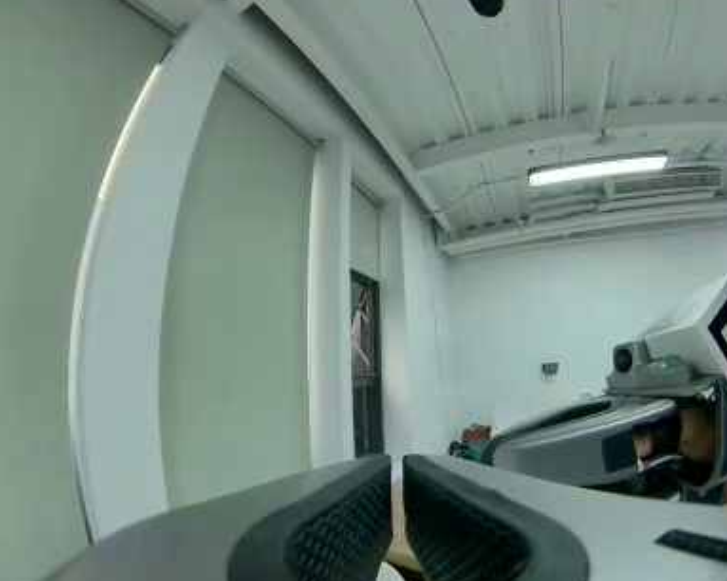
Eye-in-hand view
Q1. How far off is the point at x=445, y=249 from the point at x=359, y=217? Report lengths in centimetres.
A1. The actual distance between the point at x=359, y=217 and the point at x=445, y=249 is close to 144.3 cm.

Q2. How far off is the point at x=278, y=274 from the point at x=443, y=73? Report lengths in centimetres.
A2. The actual distance between the point at x=443, y=73 and the point at x=278, y=274 is close to 150.7 cm.

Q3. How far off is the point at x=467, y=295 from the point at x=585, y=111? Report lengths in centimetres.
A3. The actual distance between the point at x=585, y=111 and the point at x=467, y=295 is close to 224.0 cm.

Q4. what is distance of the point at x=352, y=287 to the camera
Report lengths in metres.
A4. The depth of the point at x=352, y=287 is 2.120 m.

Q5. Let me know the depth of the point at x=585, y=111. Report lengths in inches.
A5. From the lens, the point at x=585, y=111 is about 60.1 in away.

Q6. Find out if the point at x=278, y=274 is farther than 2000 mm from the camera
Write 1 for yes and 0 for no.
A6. 0

